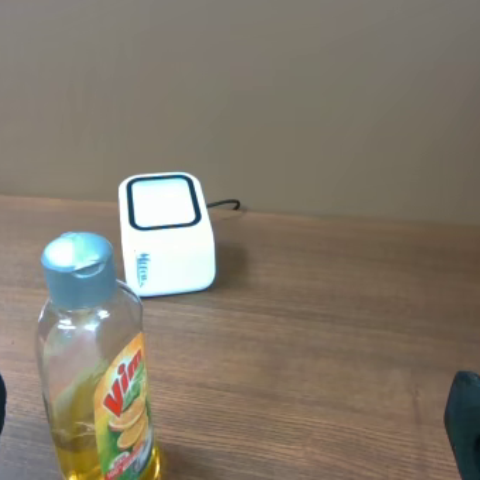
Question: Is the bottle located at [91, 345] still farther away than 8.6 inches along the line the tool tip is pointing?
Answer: No

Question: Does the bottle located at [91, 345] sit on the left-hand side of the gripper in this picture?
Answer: Yes

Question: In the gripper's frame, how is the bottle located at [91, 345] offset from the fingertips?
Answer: 2.4 inches left / 2.5 inches down / 3.7 inches forward

